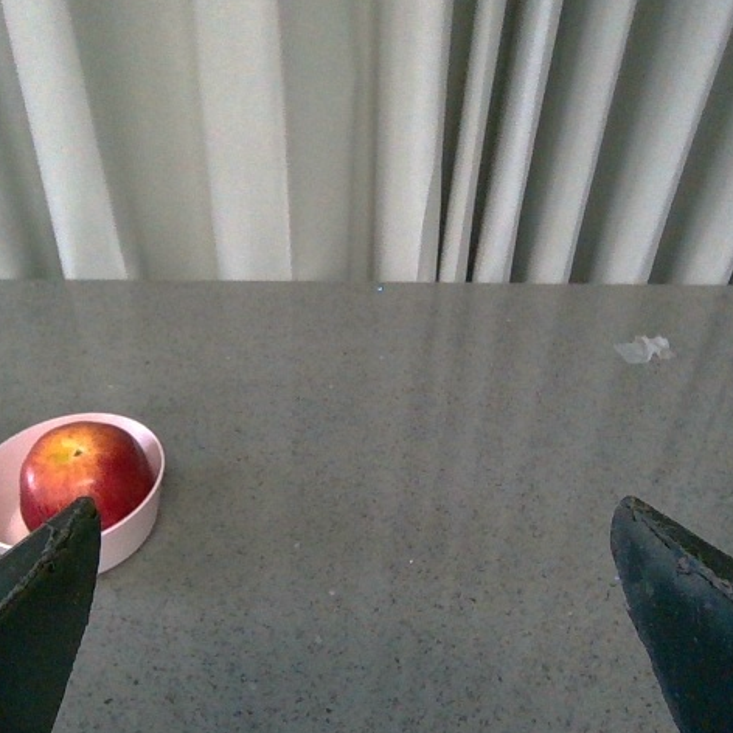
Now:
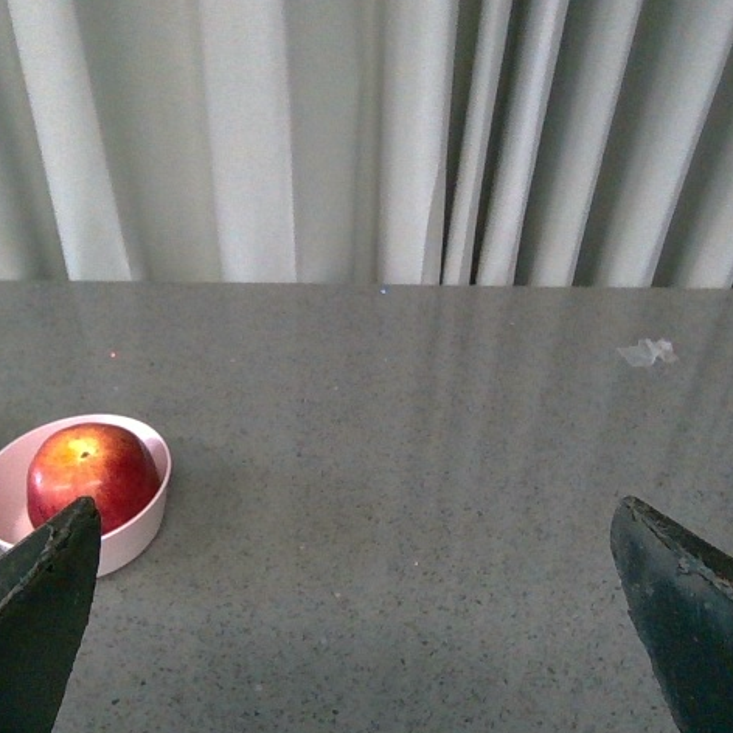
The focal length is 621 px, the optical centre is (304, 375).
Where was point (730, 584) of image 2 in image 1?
on the gripper
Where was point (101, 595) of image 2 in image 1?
[96, 594]
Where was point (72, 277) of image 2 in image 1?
[67, 276]
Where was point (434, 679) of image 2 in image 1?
[428, 677]
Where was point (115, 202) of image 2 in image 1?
[110, 201]
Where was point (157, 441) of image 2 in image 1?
[151, 440]
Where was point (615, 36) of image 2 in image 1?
[611, 31]
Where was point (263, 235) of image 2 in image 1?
[258, 233]
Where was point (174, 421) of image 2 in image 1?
[169, 419]
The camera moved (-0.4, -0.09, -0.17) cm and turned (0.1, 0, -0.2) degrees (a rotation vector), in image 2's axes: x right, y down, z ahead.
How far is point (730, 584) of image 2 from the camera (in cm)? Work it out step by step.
Match in image 1: it moves with the camera, so can't triangulate
Estimated depth ≈ 7.7 cm
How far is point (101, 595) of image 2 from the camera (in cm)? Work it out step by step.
Match in image 1: (96, 594)
Lens distortion: small
Without the rotation = (96, 594) rotated by (-0.1, 0, 0.2) degrees = (95, 594)
Disparity in x = 95 − 101 = -6 px, too small to triangulate
Estimated depth ≈ 36.2 cm
